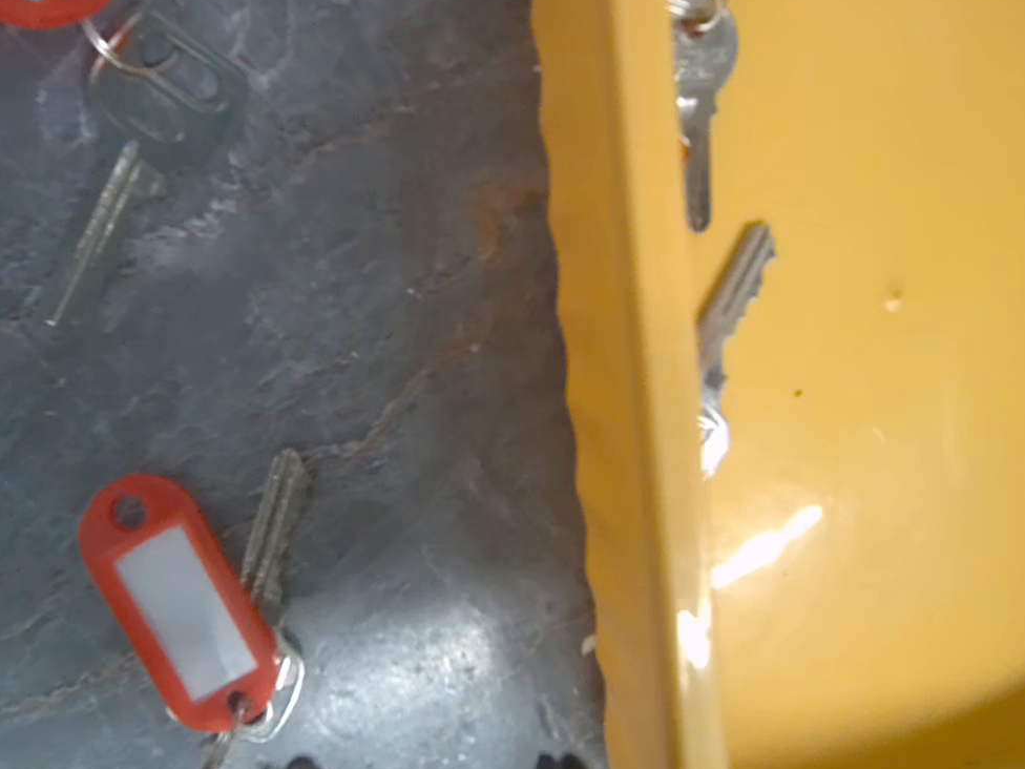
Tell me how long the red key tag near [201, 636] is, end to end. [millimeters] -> 49 mm
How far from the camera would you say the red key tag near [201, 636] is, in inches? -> 5.1 in
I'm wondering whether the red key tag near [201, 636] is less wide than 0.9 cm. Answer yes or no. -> no
